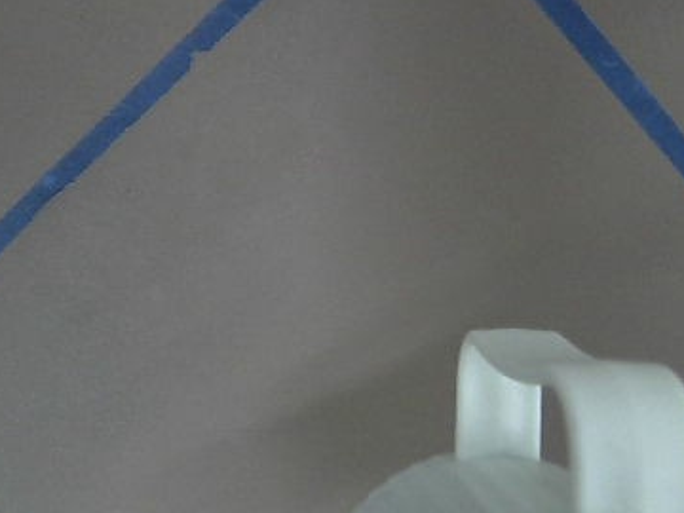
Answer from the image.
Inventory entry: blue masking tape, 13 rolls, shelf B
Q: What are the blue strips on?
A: A plain grey-brown surface
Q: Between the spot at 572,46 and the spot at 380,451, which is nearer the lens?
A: the spot at 572,46
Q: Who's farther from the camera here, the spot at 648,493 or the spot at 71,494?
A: the spot at 71,494
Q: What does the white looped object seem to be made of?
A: Smooth plastic, by its look
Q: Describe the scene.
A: A plain grey-brown surface fills most of the view, with two diagonal blue strips near the upper corners. A white object with a squarish loop and a rounded part below it enters from the lower right. A soft shadow falls on the surface to its left.
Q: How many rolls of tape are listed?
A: The entry lists 13 rolls.
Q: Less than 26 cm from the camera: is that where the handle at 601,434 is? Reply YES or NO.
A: YES
